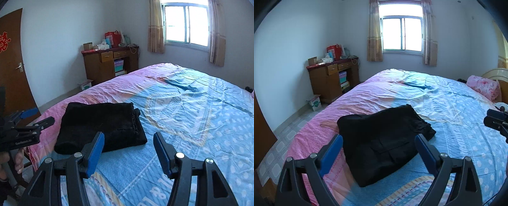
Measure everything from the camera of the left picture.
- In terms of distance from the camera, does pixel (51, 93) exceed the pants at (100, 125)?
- yes
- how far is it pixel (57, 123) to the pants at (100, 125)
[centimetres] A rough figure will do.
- Straight line: 21 centimetres.
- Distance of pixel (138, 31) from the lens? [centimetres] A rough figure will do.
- 208 centimetres, roughly.
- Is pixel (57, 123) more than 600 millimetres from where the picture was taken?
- no
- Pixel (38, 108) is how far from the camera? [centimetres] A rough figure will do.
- 147 centimetres or so.
